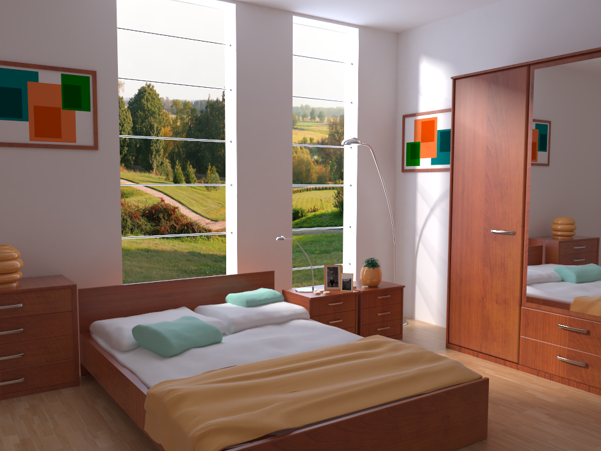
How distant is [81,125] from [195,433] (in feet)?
7.91

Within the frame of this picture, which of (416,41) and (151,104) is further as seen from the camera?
(151,104)

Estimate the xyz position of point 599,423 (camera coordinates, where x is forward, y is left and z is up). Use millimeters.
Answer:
(2912, -1532, -1013)

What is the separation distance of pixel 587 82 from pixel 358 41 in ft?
7.10

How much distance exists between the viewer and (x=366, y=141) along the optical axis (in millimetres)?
5076

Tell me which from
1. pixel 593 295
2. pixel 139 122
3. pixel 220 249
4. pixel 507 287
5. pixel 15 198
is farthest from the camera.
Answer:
pixel 220 249

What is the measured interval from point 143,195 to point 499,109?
3.82m

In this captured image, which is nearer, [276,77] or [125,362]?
[125,362]

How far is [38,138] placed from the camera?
11.7 feet

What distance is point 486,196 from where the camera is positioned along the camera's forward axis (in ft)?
12.8

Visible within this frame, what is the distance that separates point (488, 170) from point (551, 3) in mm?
1250

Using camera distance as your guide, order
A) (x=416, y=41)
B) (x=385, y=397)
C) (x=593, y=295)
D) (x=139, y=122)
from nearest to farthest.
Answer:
(x=385, y=397)
(x=593, y=295)
(x=416, y=41)
(x=139, y=122)

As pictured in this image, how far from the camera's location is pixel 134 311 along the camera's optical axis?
3.73m

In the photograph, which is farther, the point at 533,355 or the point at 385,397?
the point at 533,355

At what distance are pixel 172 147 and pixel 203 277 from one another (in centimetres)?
264

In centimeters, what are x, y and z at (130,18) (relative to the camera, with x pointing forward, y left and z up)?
(591, 177, 215)

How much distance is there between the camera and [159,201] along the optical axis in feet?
20.3

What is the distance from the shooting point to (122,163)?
19.5 feet

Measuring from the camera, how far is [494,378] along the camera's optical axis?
141 inches

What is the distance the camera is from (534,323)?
3638 mm

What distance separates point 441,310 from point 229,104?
247 centimetres

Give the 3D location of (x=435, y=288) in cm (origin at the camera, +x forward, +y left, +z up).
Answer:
(494, -117, -55)

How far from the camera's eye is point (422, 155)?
4.99 meters
